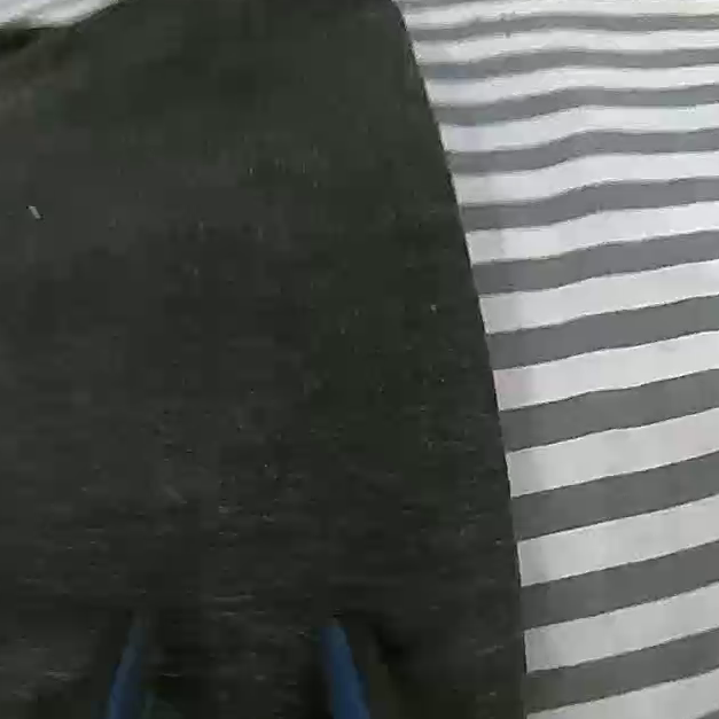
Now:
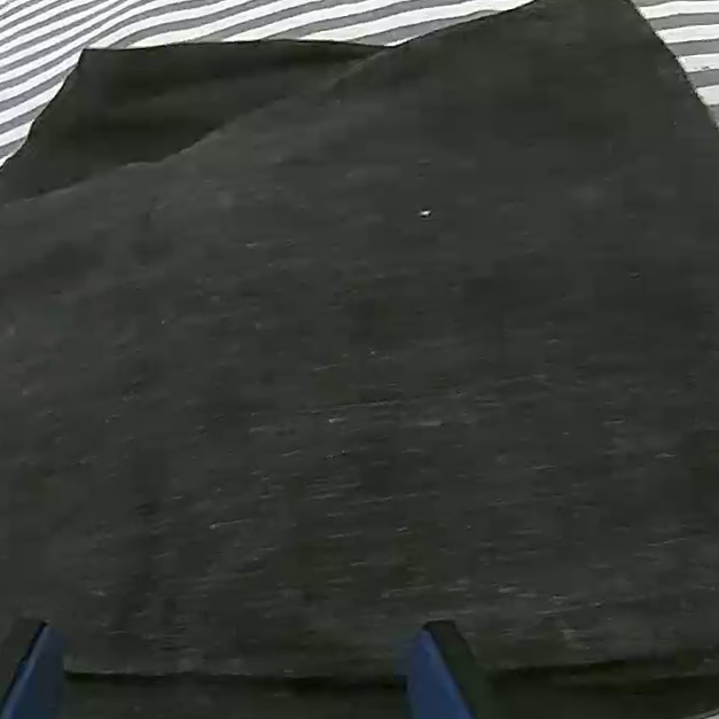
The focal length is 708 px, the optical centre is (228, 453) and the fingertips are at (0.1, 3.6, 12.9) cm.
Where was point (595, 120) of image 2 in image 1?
[246, 86]
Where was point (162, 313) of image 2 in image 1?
out of view
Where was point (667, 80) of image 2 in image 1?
[371, 27]
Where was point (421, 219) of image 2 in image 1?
[26, 216]
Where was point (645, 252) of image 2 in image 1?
[249, 244]
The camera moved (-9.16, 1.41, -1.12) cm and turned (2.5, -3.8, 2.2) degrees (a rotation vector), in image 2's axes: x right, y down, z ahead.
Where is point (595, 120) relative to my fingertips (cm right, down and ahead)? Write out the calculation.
In image 1: (246, 86)
Lens distortion: too large to triangulate
Depth ≈ 16.7 cm
Right of the camera ≈ 10.6 cm
Down from the camera ≈ -9.6 cm
Offset = (right, down, depth) - fingertips = (10.6, -9.6, 16.7) - (0.1, 3.6, 12.9) = (10.5, -13.2, 3.8) cm
If I closed now, would that point be between the fingertips? no
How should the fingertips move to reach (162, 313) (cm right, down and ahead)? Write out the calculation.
In image 1: out of view, so can't triangulate
Depth ≈ 18.8 cm
Right of the camera = (x - centre x) · depth / focal length = (162 - 228) · 18.8 / 708 = -1.8 cm
Down from the camera = (y - centre y) · depth / focal length = (313 - 453) · 18.8 / 708 = -3.7 cm
Offset = (right, down, depth) - fingertips = (-1.8, -3.7, 18.8) - (0.1, 3.6, 12.9) = (-1.9, -7.3, 5.9) cm
If I closed now, would that point be between the fingertips? no
